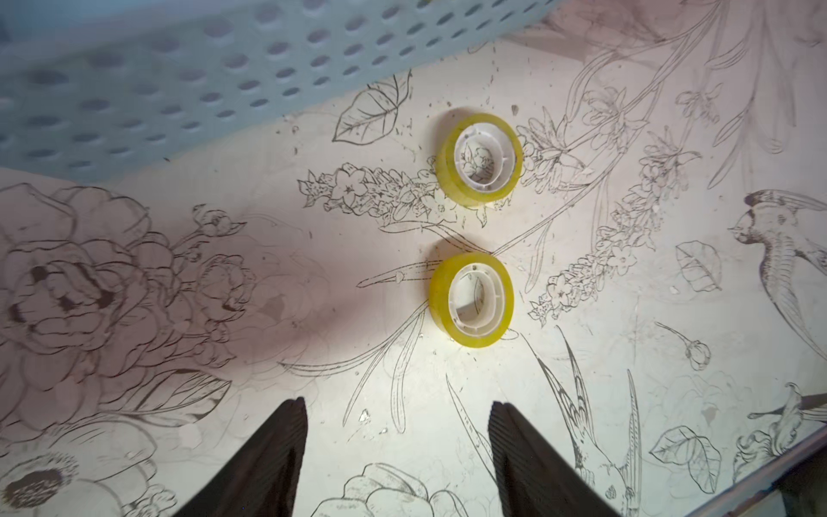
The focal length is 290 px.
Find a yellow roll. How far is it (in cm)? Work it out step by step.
Location: (472, 289)
Edge pixels: (429, 300), (513, 300)
Apparent size = 513 - 429 = 84 px
True size ≈ 4.6 cm
Depth = focal length * true size / apparent size = 290 * 4.6 / 84 = 15.9 cm
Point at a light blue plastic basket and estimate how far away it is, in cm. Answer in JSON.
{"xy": [101, 110], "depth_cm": 9.5}
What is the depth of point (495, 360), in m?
0.176
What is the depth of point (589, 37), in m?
0.187
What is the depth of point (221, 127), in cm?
13.8
